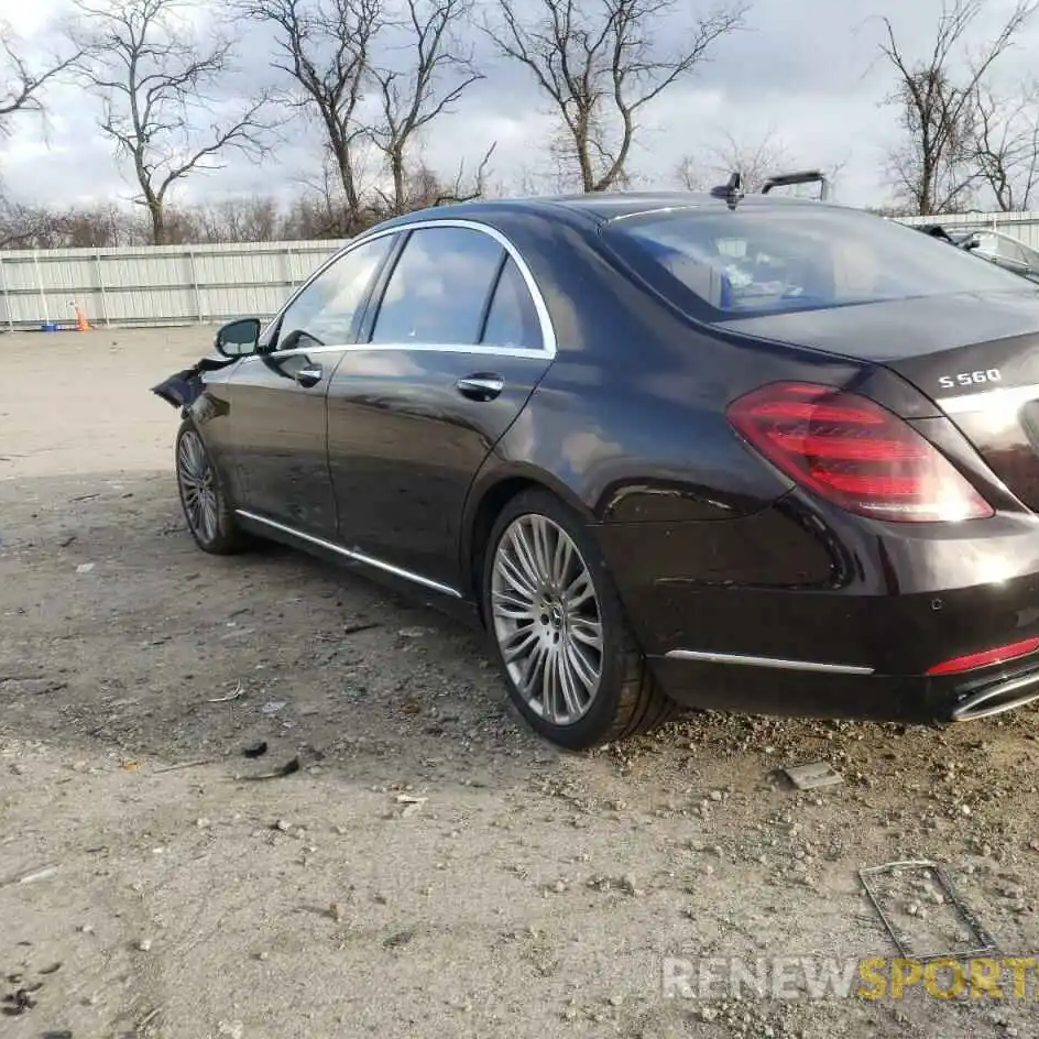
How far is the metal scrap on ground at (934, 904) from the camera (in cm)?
238.7
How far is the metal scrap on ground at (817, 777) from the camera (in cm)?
302.0
